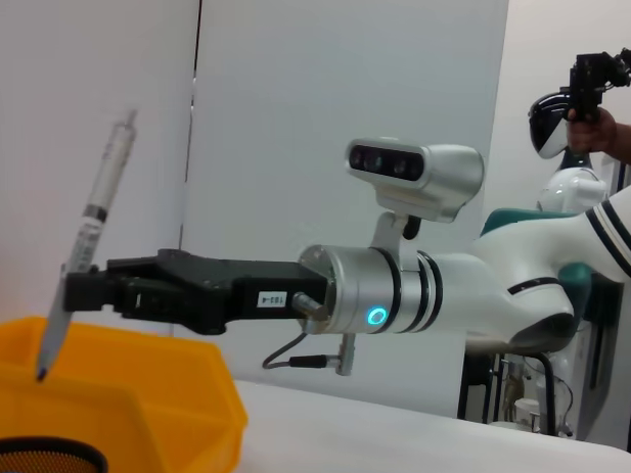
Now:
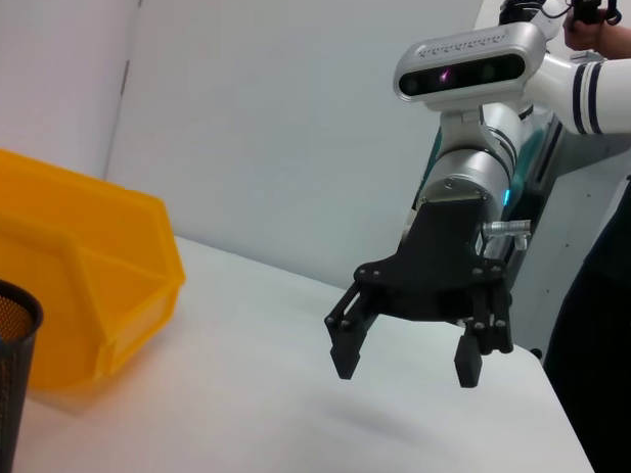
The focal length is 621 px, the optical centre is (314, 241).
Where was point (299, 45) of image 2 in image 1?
[331, 185]
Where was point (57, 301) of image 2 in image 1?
[124, 456]
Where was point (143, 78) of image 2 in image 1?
[196, 238]
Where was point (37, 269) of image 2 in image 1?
[103, 426]
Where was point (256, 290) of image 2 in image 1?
[324, 425]
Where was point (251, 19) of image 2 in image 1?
[285, 171]
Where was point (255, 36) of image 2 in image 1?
[290, 184]
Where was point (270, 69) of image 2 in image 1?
[308, 211]
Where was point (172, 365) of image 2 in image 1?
out of view
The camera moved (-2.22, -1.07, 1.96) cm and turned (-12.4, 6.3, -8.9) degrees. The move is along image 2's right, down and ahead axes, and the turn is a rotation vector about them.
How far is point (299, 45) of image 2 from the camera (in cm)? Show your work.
Match in image 1: (331, 185)
Lens distortion: small
With the camera's turn undone = (331, 185) rotated by (12.4, -6.3, 8.9) degrees = (282, 43)
Shift in x = 282 − 299 = -17 px
Pixels from centre = 282 − 314 = -32 px
Depth = (focal length × move right − pixels from centre × move ahead) / shift = (621 × (-2.22) − (-32) × 1.96) / (-17) = (-1378.62 − (-62.72)) / (-17) = -1315.9 / (-17) = 77.4 cm
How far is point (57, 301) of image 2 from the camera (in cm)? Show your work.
Match in image 1: (124, 456)
Lens distortion: small
With the camera's turn undone = (124, 456) rotated by (12.4, -6.3, 8.9) degrees = (36, 284)
Shift in x = 36 − 57 = -21 px
Pixels from centre = 36 − 314 = -278 px
Depth = (focal length × move right − pixels from centre × move ahead) / shift = (621 × (-2.22) − (-278) × 1.96) / (-21) = (-1378.62 − (-544.88)) / (-21) = -833.74 / (-21) = 39.7 cm
